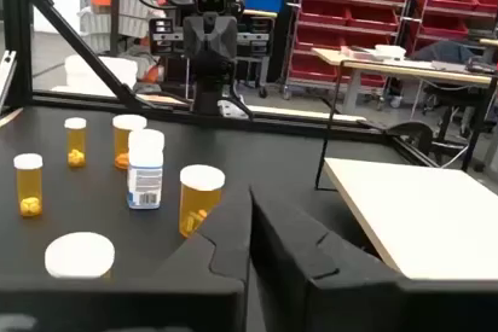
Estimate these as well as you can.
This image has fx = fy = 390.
<question>If the gripper needs to retreat from the white bottle near (146,139), does it go right or left from the camera's viewpoint?</question>
<answer>right</answer>
<question>If you cut the photo in half but wanted to keep the white bottle near (146,139), which half would you keep, left or right?</question>
<answer>left</answer>
<question>To touch the white cap near (81,252), would the camera have to travel farther than the white bottle near (146,139) is from it?</question>
<answer>no</answer>
